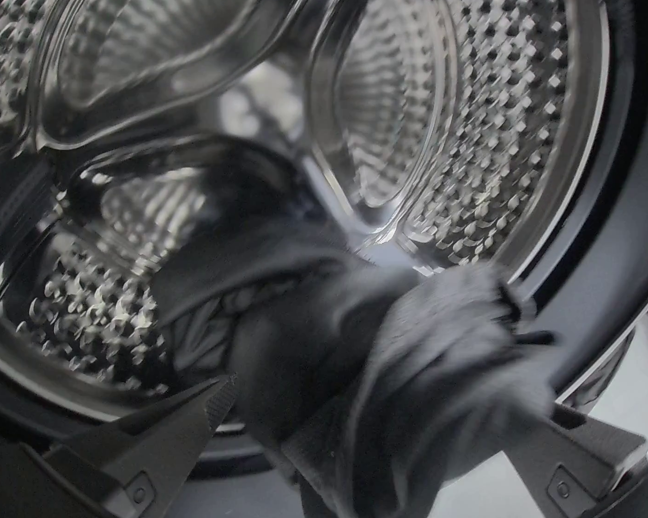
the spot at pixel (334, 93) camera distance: 0.217m
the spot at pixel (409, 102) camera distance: 0.265m
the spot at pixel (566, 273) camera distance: 0.097m
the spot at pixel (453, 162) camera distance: 0.286m
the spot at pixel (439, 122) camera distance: 0.280m
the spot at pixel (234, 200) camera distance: 0.283m
